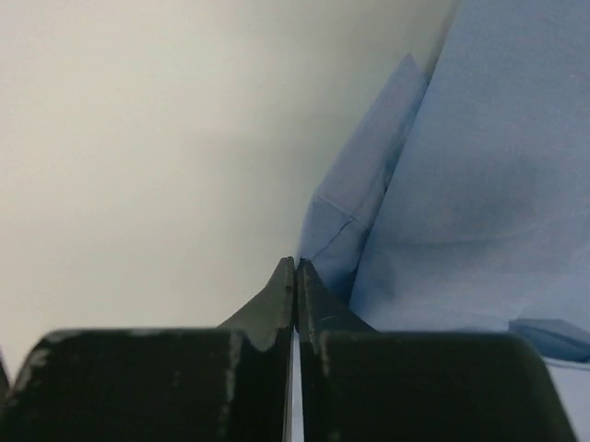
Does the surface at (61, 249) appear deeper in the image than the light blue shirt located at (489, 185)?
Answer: Yes
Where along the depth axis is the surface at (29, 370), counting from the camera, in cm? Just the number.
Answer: 3.3
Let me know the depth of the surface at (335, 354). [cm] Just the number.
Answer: 3.4
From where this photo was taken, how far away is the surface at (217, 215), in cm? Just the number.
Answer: 17.2
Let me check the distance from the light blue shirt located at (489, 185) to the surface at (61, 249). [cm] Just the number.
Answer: 20.2
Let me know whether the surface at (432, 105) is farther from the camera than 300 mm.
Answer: No
